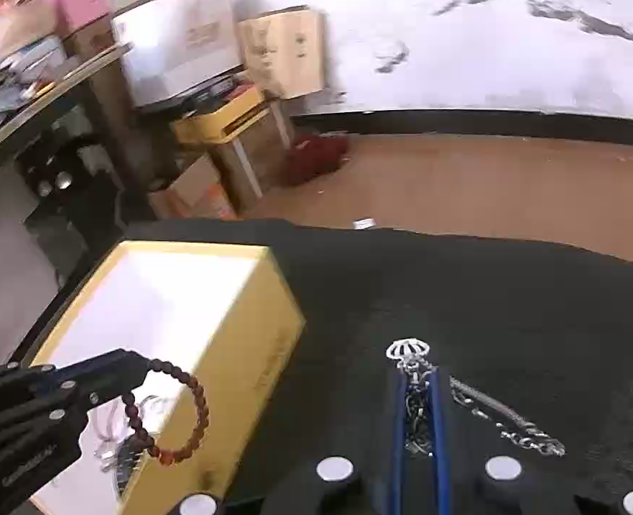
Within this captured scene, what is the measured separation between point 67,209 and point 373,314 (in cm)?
105.2

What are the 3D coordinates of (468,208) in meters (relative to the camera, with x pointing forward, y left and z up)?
(1.252, -0.451, 0.148)

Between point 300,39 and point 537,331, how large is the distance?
1.46m

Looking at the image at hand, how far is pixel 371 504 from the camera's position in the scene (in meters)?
0.07

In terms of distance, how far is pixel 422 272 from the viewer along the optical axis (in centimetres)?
47.9

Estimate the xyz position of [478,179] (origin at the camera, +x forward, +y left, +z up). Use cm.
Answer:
(134.7, -51.8, 25.9)

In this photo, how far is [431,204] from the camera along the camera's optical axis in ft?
4.33

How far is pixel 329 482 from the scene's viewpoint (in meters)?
0.07

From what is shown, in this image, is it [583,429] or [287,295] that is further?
[287,295]

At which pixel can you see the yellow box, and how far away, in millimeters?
(273, 352), 423 millimeters

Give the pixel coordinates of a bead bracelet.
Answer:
(174,416)

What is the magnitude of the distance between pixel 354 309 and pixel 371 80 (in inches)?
54.45

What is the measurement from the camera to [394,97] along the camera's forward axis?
5.332 feet

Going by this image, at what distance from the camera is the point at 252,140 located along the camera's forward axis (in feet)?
5.04

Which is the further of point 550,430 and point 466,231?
point 466,231

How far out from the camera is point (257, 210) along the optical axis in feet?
5.25

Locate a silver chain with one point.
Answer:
[506,420]

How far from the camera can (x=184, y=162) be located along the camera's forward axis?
147.8cm

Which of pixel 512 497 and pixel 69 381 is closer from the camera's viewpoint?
pixel 512 497

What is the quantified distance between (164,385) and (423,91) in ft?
4.72
